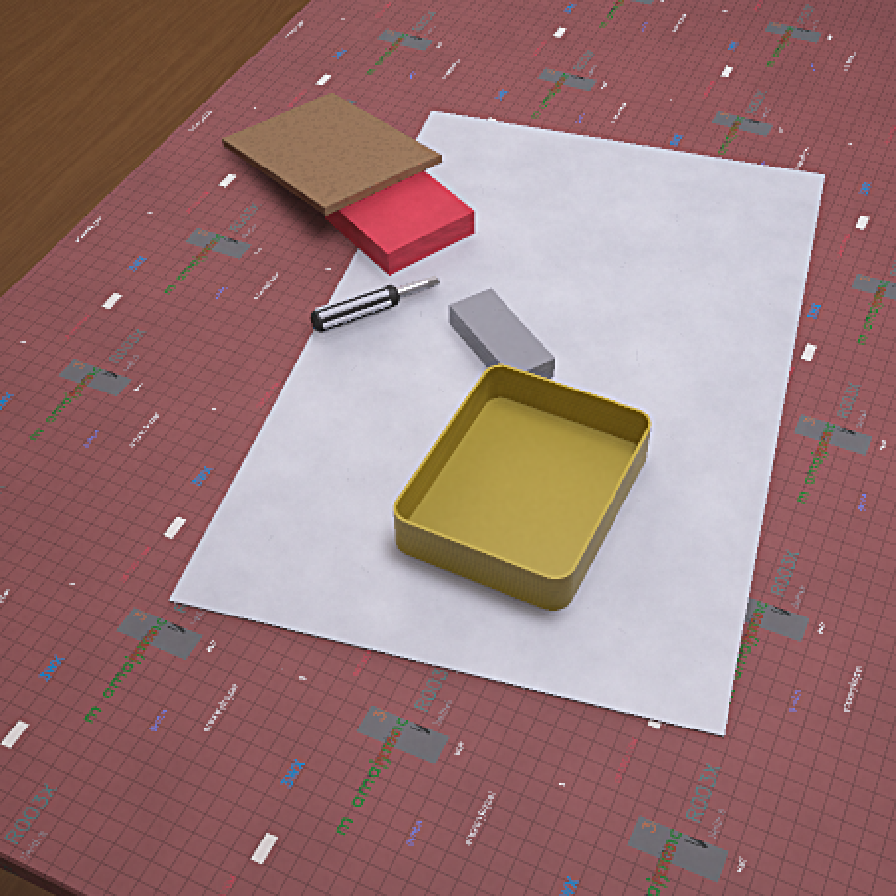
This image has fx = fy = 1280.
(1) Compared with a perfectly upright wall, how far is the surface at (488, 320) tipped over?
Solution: 90 degrees.
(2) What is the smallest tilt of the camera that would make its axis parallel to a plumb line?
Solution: 42 degrees.
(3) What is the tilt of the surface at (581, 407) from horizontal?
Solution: 90 degrees.
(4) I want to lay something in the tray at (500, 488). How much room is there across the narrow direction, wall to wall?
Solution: 0.129 metres.
